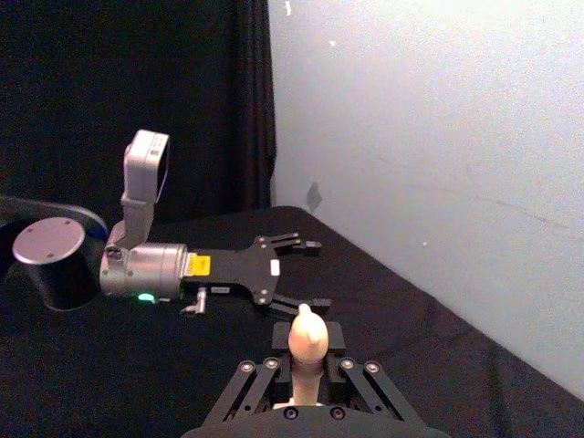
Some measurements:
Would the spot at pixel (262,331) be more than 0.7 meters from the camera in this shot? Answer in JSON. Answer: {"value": false}
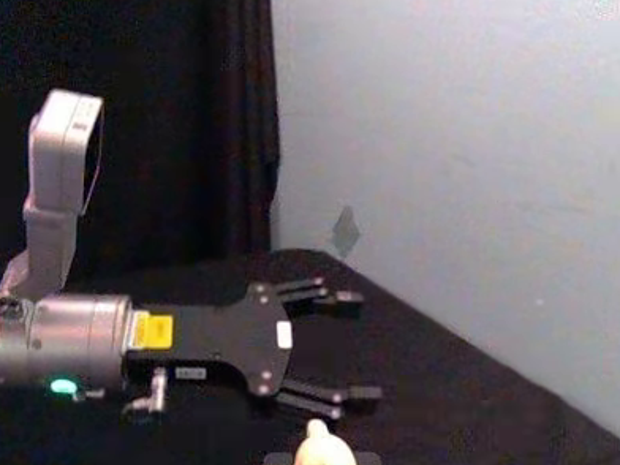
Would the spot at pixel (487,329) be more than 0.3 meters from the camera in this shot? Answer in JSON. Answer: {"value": true}
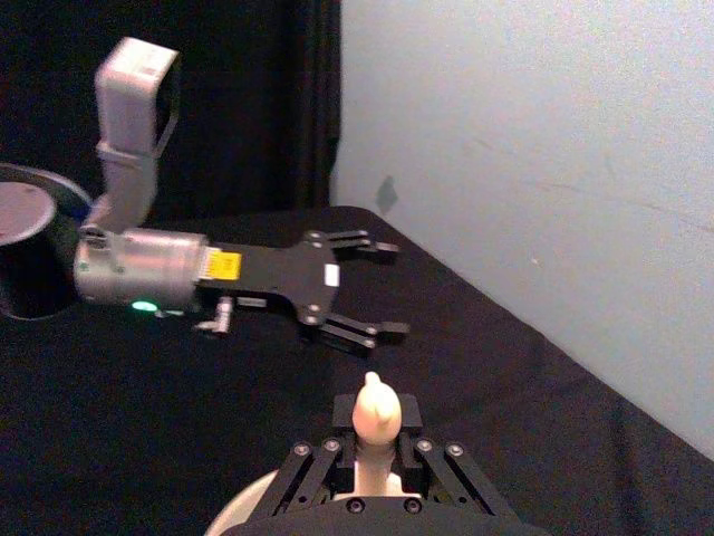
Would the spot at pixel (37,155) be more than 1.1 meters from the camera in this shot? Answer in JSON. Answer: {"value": false}
